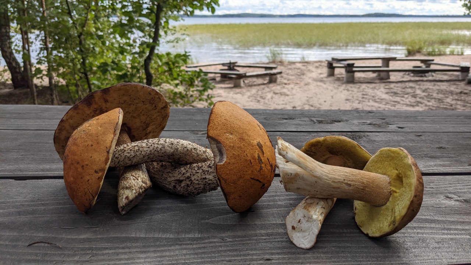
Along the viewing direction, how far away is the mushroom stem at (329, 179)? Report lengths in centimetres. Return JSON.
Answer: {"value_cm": 36.1}
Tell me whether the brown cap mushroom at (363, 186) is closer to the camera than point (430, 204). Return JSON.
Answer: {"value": true}
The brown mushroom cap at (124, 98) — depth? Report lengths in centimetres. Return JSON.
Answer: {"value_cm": 43.5}
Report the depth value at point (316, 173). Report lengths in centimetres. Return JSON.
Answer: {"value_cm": 35.6}
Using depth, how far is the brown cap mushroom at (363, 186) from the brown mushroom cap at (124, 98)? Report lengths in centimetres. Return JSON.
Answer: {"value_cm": 26.5}
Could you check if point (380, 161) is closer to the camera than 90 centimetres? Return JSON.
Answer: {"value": true}
